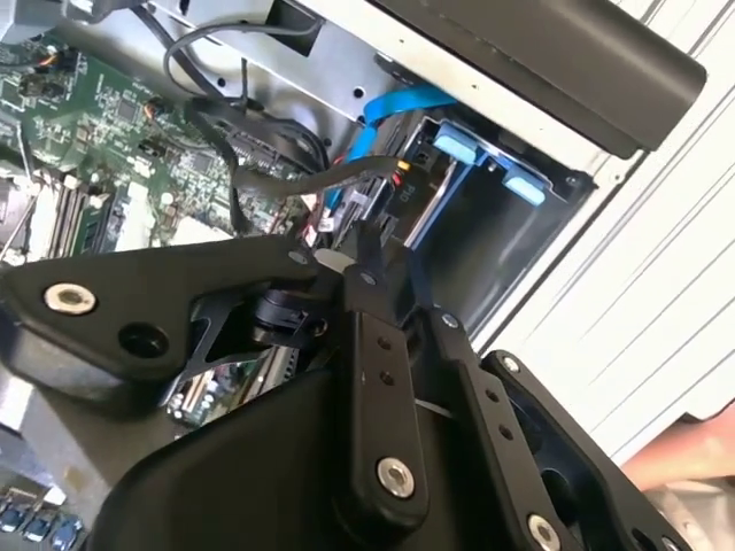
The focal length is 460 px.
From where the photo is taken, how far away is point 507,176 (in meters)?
0.176

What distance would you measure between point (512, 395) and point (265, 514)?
0.233 feet

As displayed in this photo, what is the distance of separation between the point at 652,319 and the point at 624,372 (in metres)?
0.056

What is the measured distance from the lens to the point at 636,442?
433mm

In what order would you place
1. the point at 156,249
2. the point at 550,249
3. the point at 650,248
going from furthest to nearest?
the point at 650,248, the point at 550,249, the point at 156,249

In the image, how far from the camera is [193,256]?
94 mm

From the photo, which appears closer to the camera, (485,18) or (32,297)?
(32,297)

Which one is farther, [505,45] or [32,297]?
[505,45]

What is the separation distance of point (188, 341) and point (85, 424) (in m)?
0.018

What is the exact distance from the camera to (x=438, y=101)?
16.5 centimetres

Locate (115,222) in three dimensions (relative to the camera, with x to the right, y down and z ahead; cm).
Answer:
(-19.4, -4.0, 34.9)

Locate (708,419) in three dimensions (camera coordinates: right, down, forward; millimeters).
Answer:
(412, 176, 541)

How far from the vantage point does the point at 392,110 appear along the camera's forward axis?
0.560ft

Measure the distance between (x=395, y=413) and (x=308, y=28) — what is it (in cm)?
19.0

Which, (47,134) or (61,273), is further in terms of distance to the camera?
(47,134)

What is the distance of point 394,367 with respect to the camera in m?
0.090

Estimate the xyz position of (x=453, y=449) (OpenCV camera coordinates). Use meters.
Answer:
(0.017, 0.034, 0.087)

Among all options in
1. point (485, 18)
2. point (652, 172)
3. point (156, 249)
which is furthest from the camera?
point (652, 172)

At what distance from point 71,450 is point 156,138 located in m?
0.302

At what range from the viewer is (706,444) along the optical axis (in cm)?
54.1

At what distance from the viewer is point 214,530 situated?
0.184ft

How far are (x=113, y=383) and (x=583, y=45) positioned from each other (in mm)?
160

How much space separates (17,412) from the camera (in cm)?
7.0
